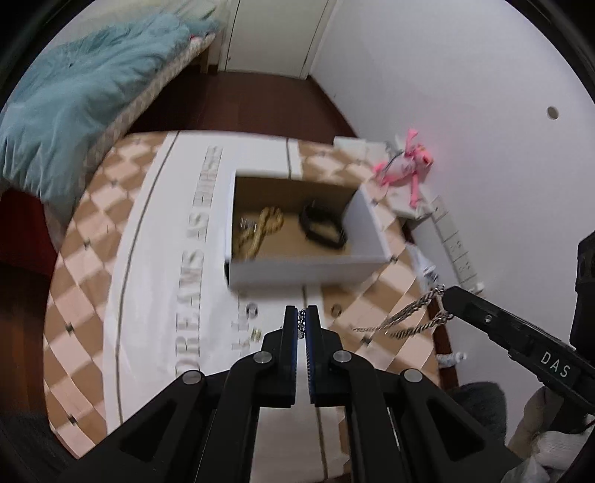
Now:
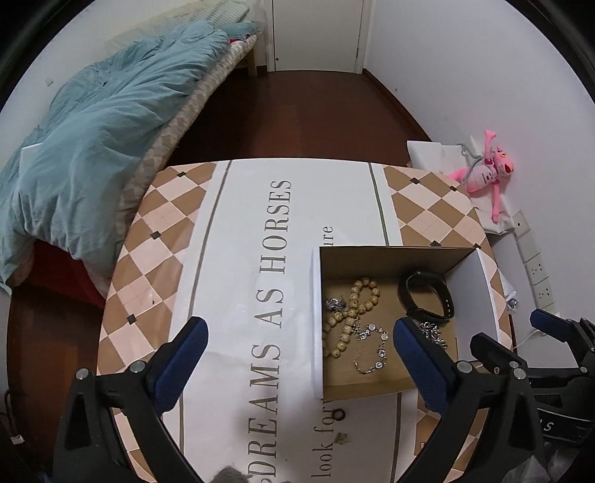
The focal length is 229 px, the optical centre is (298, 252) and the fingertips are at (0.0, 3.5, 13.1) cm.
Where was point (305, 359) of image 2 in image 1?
[222, 259]
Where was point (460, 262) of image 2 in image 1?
[350, 201]
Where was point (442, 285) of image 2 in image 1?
[337, 220]
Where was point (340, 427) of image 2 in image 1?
[253, 322]
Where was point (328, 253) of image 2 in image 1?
[242, 183]
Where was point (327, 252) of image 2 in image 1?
[241, 181]
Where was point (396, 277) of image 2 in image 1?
[298, 211]
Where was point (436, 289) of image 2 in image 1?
[332, 223]
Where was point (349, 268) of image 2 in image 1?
[260, 198]
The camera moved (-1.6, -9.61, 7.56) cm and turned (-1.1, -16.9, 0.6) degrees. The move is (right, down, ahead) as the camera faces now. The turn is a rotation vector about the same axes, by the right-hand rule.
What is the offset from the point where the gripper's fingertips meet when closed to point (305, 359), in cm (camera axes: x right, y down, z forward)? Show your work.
In image 1: (222, 259)
Lens distortion: too large to triangulate
Depth ≈ 20.5 cm
Right of the camera ≈ 0.7 cm
Down from the camera ≈ 10.4 cm
From the fingertips = (right, down, depth) - fingertips = (0.7, 10.4, 20.5) - (0.0, 3.5, 13.1) = (0.7, 6.9, 7.4) cm
Between the fingers? no
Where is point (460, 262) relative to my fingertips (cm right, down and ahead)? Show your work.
In image 1: (350, 201)
Lens distortion: too large to triangulate
Depth ≈ 20.9 cm
Right of the camera ≈ 18.2 cm
Down from the camera ≈ 1.2 cm
From the fingertips = (right, down, depth) - fingertips = (18.2, 1.2, 20.9) - (0.0, 3.5, 13.1) = (18.2, -2.3, 7.8) cm
Between the fingers? no
